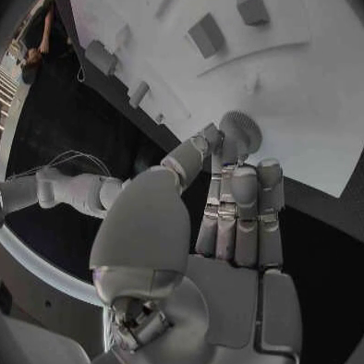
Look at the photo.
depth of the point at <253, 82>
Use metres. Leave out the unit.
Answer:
0.078
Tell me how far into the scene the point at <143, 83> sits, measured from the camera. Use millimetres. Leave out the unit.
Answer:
175
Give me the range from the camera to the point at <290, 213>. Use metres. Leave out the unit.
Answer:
0.220
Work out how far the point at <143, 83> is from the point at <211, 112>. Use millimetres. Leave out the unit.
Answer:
114
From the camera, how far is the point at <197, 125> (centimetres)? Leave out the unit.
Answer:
22.3
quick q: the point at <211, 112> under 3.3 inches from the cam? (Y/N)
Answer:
N
